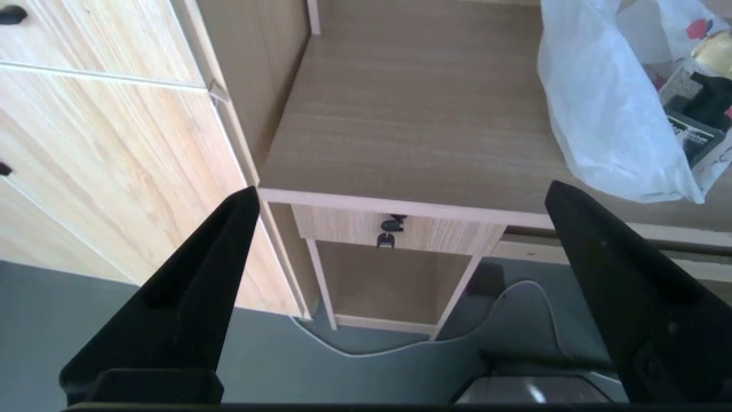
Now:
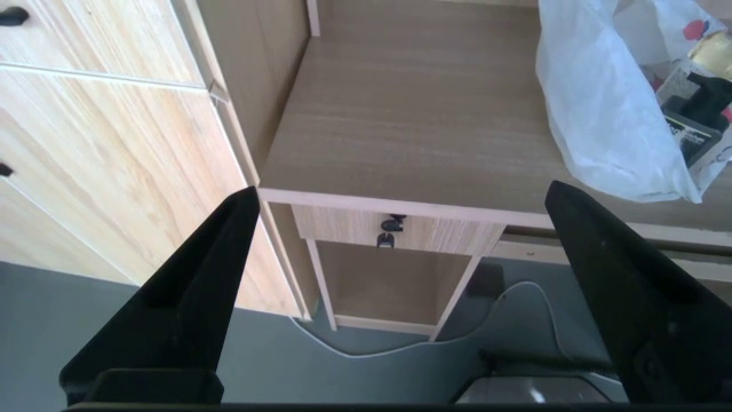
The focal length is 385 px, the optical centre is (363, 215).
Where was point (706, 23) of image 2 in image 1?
[709, 22]
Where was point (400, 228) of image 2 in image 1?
[401, 228]
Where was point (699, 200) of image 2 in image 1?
[701, 201]
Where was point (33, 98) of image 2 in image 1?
[32, 98]
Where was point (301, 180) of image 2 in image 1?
[301, 180]
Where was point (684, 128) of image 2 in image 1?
[687, 128]
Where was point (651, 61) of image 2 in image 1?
[654, 60]
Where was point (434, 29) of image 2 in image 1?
[434, 28]
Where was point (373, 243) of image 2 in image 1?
[373, 243]
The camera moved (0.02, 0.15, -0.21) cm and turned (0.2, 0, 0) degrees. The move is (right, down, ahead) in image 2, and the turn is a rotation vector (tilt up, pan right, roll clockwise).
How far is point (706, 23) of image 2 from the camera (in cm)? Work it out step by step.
Match in image 1: (709, 22)
Lens distortion: small
With the camera's turn undone = (709, 22) rotated by (-0.2, 0, 0) degrees = (708, 24)
Shift in x = 708 − 706 = 2 px, too small to triangulate
Estimated depth ≈ 46.4 cm
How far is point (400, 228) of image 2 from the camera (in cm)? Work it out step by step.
Match in image 1: (401, 228)
Lens distortion: small
With the camera's turn undone = (401, 228) rotated by (-0.2, 0, 0) degrees = (401, 229)
Shift in x = 401 − 400 = 1 px, too small to triangulate
Estimated depth ≈ 49.4 cm
